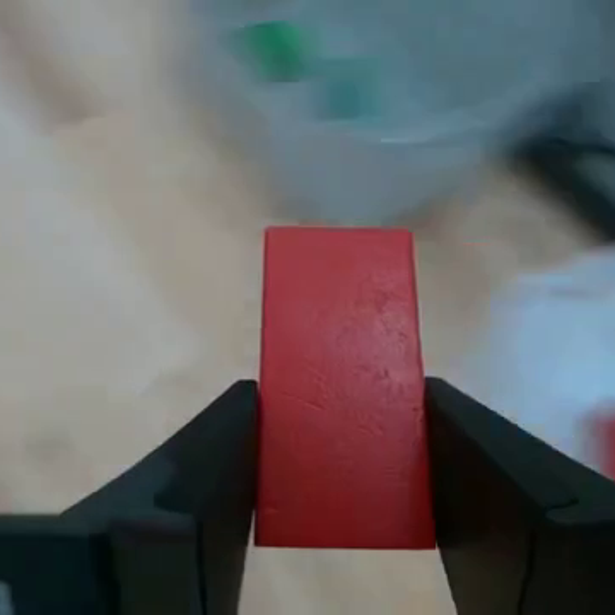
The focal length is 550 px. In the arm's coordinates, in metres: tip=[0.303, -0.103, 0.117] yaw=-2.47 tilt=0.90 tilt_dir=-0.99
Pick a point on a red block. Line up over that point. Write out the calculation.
Red block: pixel (342, 479)
Where the gripper would land: (330, 402)
Error right in the image ≈ -0.001 m
Error up in the image ≈ -0.017 m
Image right, in the arm's axes = (cos(yaw), sin(yaw)) = (cos(-2.47), sin(-2.47)) = (-0.783, -0.622)
Image up, in the arm's axes = (-sin(yaw), cos(yaw)) = (0.622, -0.783)
Move = error right * image right + error up * image up = -0.001 * (-0.783, -0.622) + (-0.017) * (0.622, -0.783) = (-0.010, 0.014) m
Target = tip + move = (0.303, -0.103) + (-0.010, 0.014) = (0.293, -0.089) m
Distance to move = sqrt((-0.010)^2 + 0.014^2) = 0.017 m
Lined up already (within 0.02 m)? 0.017 < 0.02, so yes
